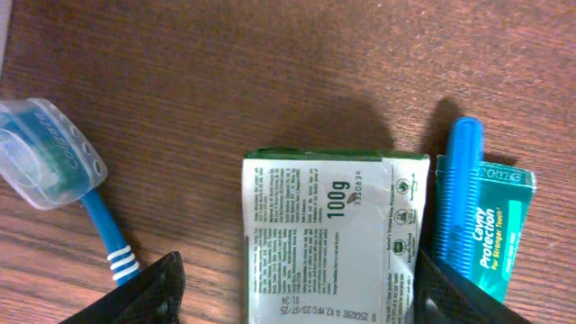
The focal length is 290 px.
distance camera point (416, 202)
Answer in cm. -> 8.3 cm.
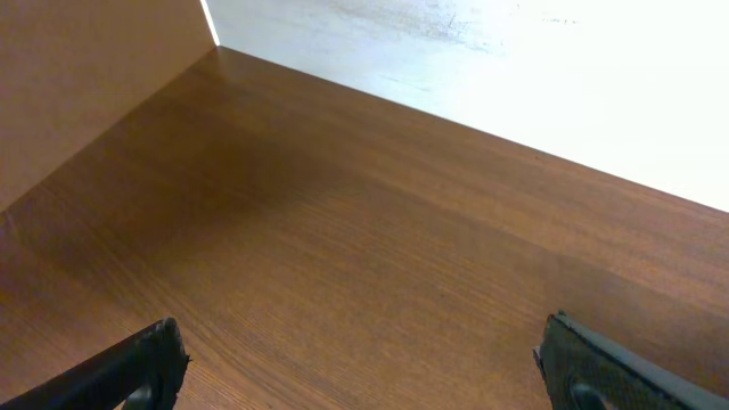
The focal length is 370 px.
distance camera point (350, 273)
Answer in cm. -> 40.7 cm.
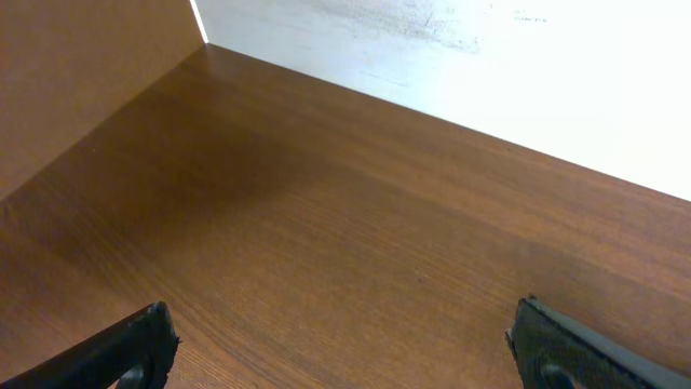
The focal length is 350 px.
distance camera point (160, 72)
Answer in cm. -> 60.8 cm.
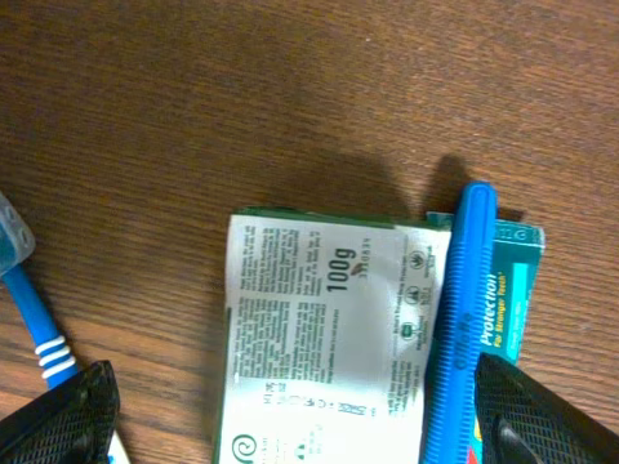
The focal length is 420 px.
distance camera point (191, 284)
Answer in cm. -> 12.7 cm.
